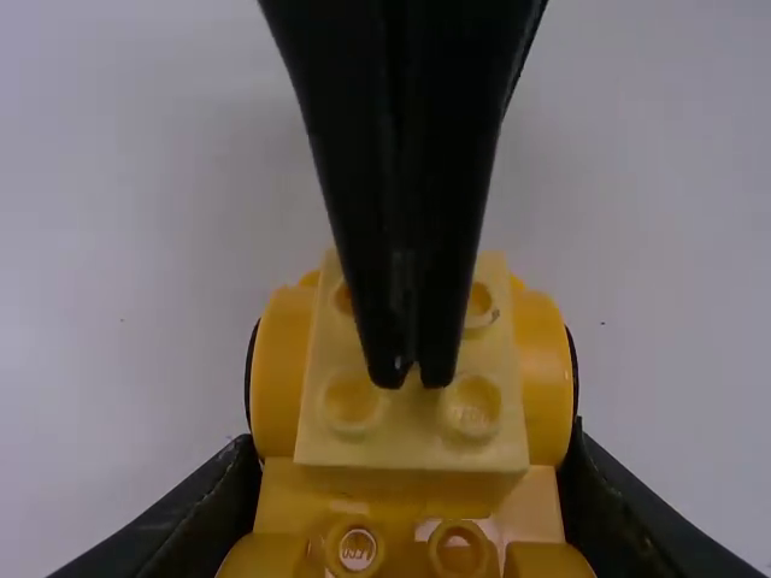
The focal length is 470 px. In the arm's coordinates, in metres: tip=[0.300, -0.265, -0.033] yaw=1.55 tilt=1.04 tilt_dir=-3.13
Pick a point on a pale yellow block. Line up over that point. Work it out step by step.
Pale yellow block: at (410, 416)
Spot straight below the gripper: (398, 464)
Offset right in the picture ≈ 0.004 m
Offset up in the picture ≈ -0.001 m
Picture right, in the arm's axes = (cos(yaw), sin(yaw)) = (cos(1.55), sin(1.55)) = (0.021, 1.000)
Picture up, in the arm's axes = (-sin(yaw), cos(yaw)) = (-1.000, 0.021)
Move = offset right * picture right + offset up * picture up = 0.004 * (0.021, 1.000) + (-0.001) * (-1.000, 0.021) = (0.001, 0.004) m
Target = tip + move = (0.300, -0.265) + (0.001, 0.004) = (0.301, -0.261) m
Length of the move = sqrt(0.001^2 + 0.004^2) = 0.004 m
Lined up to begin with (within 0.02 m)? 0.004 < 0.02, so yes
